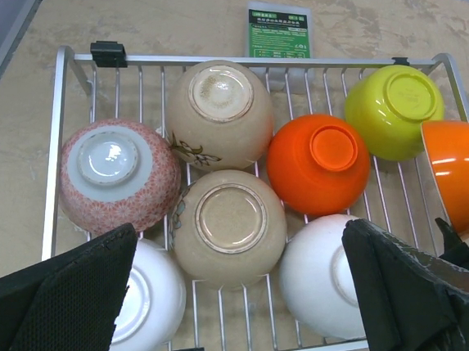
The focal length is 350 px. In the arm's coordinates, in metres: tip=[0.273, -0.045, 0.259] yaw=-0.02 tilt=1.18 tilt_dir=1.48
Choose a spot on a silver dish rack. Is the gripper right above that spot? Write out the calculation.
Silver dish rack: pixel (159, 59)
Going straight down, the gripper lands at: (225, 259)
Offset right in the image ≈ -0.074 m
Offset up in the image ≈ 0.203 m
Image right, in the arm's axes = (cos(yaw), sin(yaw)) = (cos(-0.02), sin(-0.02)) = (1.000, -0.020)
Image up, in the arm's axes = (-sin(yaw), cos(yaw)) = (0.020, 1.000)
Move = offset right · image right + offset up · image up = -0.074 · (1.000, -0.020) + 0.203 · (0.020, 1.000) = (-0.070, 0.204) m
Goal = tip + move = (0.273, -0.045) + (-0.070, 0.204) = (0.203, 0.159) m
Length of the move = √((-0.070)² + 0.204²) = 0.216 m
Lined up (within 0.02 m)? 0.216 ≥ 0.02, so no
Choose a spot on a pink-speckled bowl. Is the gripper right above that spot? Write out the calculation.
Pink-speckled bowl: pixel (119, 177)
Going straight down, the gripper lands at: (225, 259)
Offset right in the image ≈ -0.088 m
Offset up in the image ≈ 0.063 m
Image right, in the arm's axes = (cos(yaw), sin(yaw)) = (cos(-0.02), sin(-0.02)) = (1.000, -0.020)
Image up, in the arm's axes = (-sin(yaw), cos(yaw)) = (0.020, 1.000)
Move = offset right · image right + offset up · image up = -0.088 · (1.000, -0.020) + 0.063 · (0.020, 1.000) = (-0.087, 0.065) m
Goal = tip + move = (0.273, -0.045) + (-0.087, 0.065) = (0.186, 0.020) m
Length of the move = √((-0.087)² + 0.065²) = 0.109 m
Lined up (within 0.02 m)? 0.109 ≥ 0.02, so no
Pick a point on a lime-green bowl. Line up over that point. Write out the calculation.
Lime-green bowl: pixel (394, 111)
Going straight down, the gripper lands at: (225, 259)
Offset right in the image ≈ 0.169 m
Offset up in the image ≈ 0.150 m
Image right, in the arm's axes = (cos(yaw), sin(yaw)) = (cos(-0.02), sin(-0.02)) = (1.000, -0.020)
Image up, in the arm's axes = (-sin(yaw), cos(yaw)) = (0.020, 1.000)
Move = offset right · image right + offset up · image up = 0.169 · (1.000, -0.020) + 0.150 · (0.020, 1.000) = (0.172, 0.147) m
Goal = tip + move = (0.273, -0.045) + (0.172, 0.147) = (0.445, 0.102) m
Length of the move = √(0.172² + 0.147²) = 0.226 m
Lined up before moving (within 0.02 m)? 0.226 ≥ 0.02, so no
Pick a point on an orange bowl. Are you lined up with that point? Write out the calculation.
Orange bowl: pixel (465, 168)
Going straight down, the gripper lands at: (225, 259)
Offset right in the image ≈ 0.180 m
Offset up in the image ≈ 0.066 m
Image right, in the arm's axes = (cos(yaw), sin(yaw)) = (cos(-0.02), sin(-0.02)) = (1.000, -0.020)
Image up, in the arm's axes = (-sin(yaw), cos(yaw)) = (0.020, 1.000)
Move = offset right · image right + offset up · image up = 0.180 · (1.000, -0.020) + 0.066 · (0.020, 1.000) = (0.181, 0.062) m
Goal = tip + move = (0.273, -0.045) + (0.181, 0.062) = (0.454, 0.017) m
Length of the move = √(0.181² + 0.062²) = 0.191 m
Lined up (within 0.02 m)? 0.191 ≥ 0.02, so no
